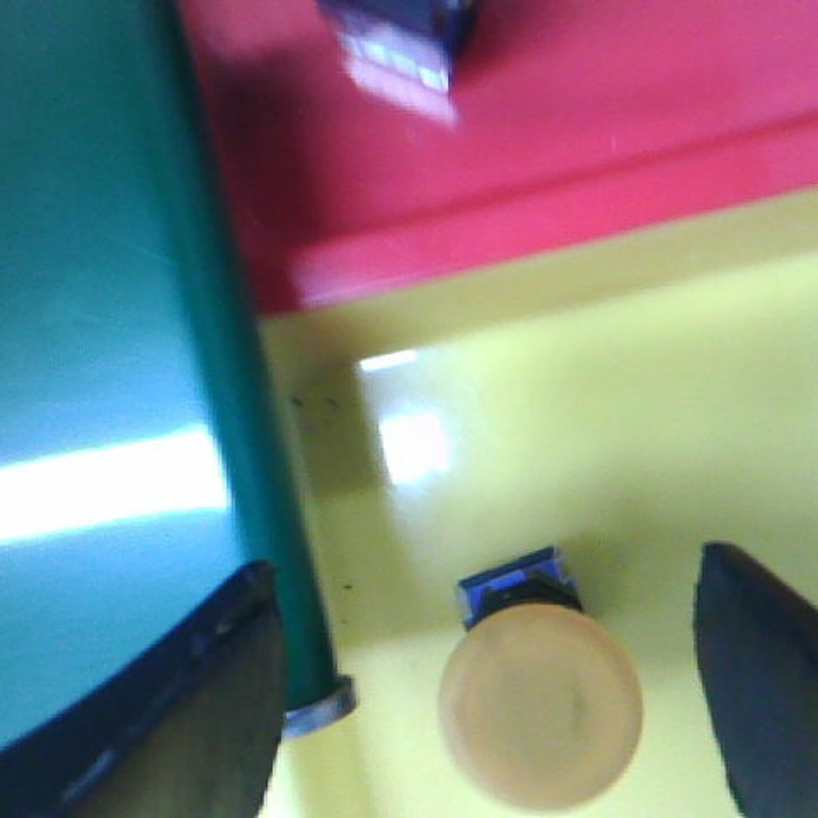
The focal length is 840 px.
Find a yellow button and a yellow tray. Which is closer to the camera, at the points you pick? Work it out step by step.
Yellow button: pixel (541, 691), depth ≈ 15.7 cm
Yellow tray: pixel (789, 375), depth ≈ 23.0 cm
Depths: 15.7 < 23.0
Closer: yellow button
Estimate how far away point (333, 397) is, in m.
0.232
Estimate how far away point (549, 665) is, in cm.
15.7
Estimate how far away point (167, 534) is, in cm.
16.4
